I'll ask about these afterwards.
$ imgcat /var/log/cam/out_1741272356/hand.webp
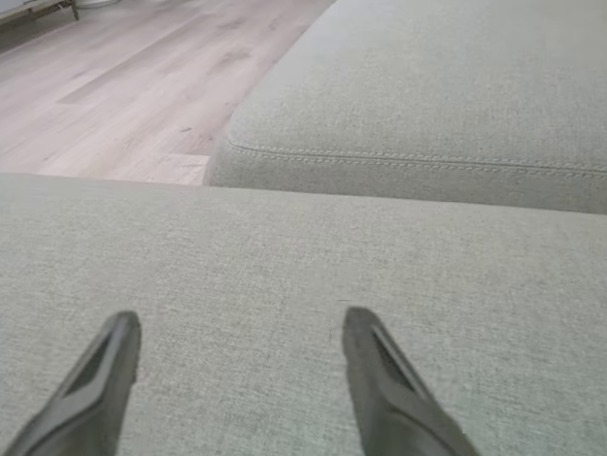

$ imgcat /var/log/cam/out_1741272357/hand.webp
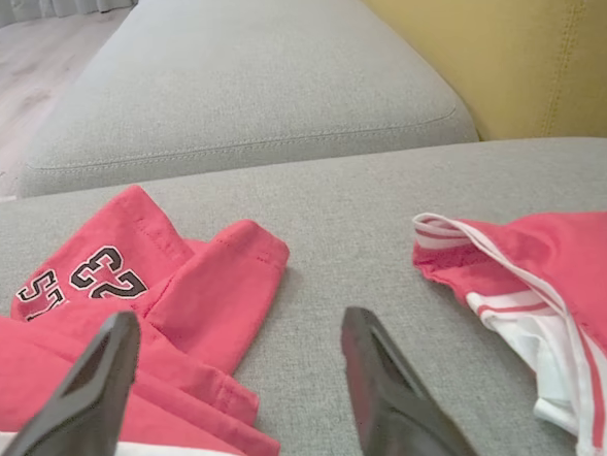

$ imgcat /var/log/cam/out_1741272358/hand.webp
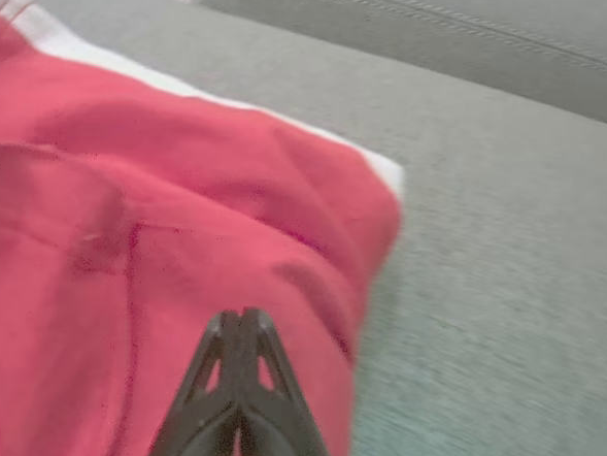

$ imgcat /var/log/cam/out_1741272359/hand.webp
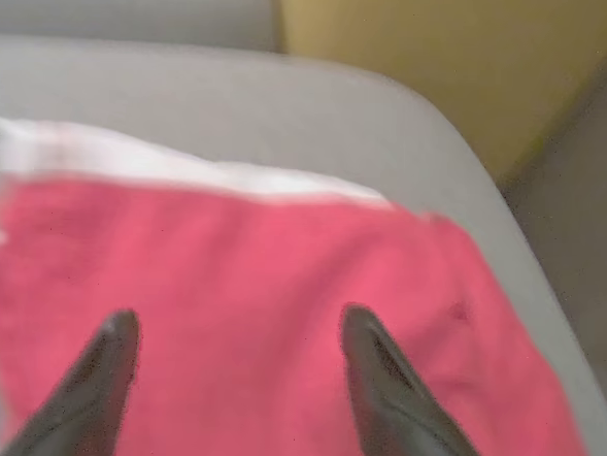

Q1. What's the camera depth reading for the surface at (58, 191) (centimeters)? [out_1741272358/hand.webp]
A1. 11.1 centimeters

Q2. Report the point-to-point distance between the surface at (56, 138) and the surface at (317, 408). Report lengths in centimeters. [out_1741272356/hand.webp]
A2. 147.2 centimeters

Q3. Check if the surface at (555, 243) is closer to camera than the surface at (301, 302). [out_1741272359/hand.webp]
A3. no

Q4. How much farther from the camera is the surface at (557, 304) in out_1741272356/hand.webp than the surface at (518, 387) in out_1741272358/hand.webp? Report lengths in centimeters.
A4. 6.2 centimeters

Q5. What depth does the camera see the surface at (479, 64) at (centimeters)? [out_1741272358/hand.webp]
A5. 40.6 centimeters

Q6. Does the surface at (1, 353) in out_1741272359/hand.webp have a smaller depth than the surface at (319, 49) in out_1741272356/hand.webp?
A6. yes

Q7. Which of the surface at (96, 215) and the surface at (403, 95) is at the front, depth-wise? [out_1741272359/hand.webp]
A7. the surface at (96, 215)

